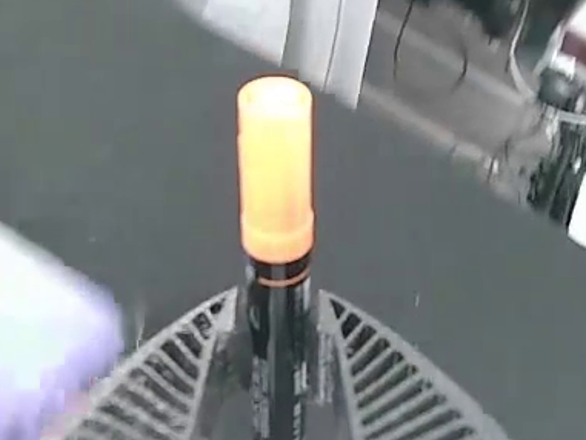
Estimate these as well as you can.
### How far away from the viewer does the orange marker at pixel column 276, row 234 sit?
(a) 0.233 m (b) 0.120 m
b

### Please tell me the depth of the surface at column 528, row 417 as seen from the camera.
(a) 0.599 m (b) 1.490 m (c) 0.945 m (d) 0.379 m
d

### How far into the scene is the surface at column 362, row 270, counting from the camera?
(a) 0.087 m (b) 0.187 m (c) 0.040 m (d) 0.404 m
d

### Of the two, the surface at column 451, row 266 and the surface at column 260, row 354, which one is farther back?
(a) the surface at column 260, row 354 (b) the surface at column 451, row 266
b

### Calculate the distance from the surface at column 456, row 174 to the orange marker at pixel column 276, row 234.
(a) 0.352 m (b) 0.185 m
a

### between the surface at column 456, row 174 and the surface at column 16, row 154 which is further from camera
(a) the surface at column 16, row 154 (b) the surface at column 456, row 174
b

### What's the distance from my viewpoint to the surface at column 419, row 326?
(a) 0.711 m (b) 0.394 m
b

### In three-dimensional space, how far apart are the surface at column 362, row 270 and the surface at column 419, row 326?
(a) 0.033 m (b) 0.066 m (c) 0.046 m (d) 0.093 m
c

